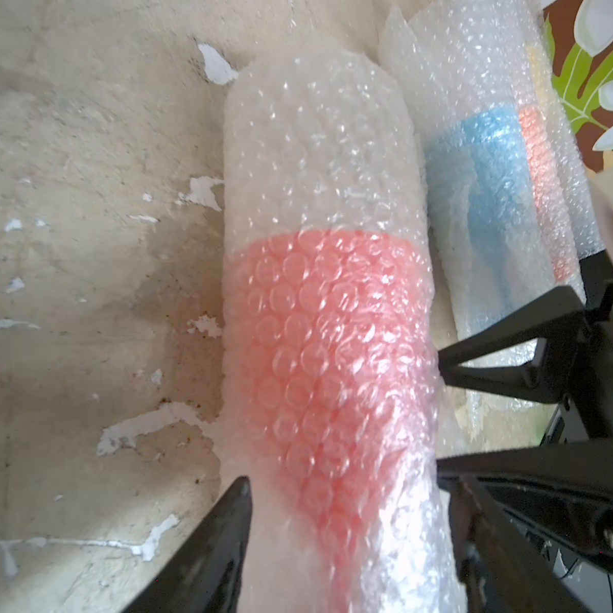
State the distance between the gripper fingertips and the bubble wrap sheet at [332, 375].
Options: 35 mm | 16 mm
35 mm
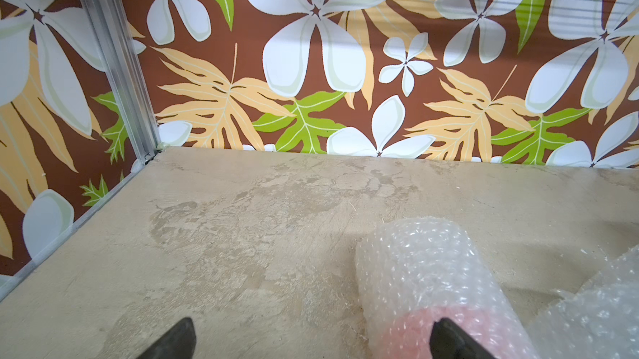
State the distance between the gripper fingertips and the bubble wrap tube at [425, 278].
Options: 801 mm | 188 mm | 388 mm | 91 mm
91 mm
